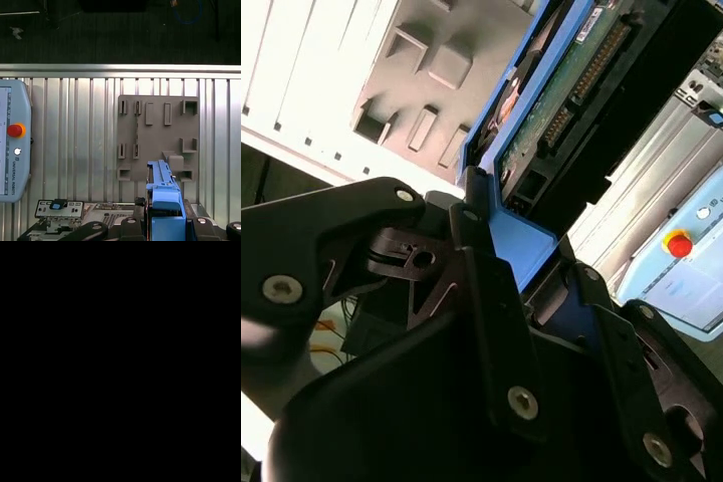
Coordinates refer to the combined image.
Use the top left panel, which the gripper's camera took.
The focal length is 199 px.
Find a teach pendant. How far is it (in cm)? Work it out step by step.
Location: (7, 141)
Edge pixels: (10, 79), (10, 202)
Span in the image = 202 - 79 = 123 px
True span ≈ 29.3 cm
Distance from the camera = focal length × true span / span in the image = 199 × 29.3 / 123 = 47.4 cm
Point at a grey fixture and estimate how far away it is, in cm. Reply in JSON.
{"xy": [158, 138], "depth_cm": 50.3}
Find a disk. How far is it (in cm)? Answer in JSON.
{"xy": [162, 192], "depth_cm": 12.5}
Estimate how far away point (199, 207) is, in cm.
48.5
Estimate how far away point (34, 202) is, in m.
0.508
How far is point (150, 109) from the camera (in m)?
0.498
